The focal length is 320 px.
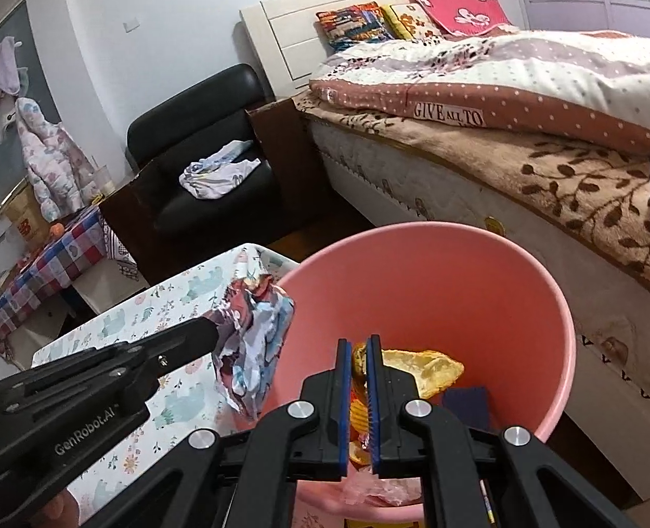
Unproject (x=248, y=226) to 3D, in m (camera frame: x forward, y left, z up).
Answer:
(1.293, 0.318, 0.155)

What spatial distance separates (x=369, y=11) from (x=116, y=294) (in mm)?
2003

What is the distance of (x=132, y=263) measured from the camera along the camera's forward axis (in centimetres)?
121.2

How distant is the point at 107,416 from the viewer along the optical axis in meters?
0.072

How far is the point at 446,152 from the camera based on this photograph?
1.480ft

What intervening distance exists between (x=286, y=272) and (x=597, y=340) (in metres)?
0.436

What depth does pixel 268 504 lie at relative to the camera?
0.049 metres

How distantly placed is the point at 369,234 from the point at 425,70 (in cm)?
61.4

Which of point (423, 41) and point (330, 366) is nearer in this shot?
point (330, 366)

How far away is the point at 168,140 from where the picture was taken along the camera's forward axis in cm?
146.3

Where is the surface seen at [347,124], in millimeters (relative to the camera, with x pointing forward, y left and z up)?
(782, -52, 364)

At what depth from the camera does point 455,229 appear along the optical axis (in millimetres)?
237

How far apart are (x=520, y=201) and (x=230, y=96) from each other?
62.43 inches

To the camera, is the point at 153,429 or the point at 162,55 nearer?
the point at 153,429

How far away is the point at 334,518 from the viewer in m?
0.214

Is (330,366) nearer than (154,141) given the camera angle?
Yes

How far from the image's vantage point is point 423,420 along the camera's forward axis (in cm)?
7.2

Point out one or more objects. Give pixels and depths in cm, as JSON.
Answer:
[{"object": "yellow wrapper", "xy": [423, 369], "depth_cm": 14.0}]
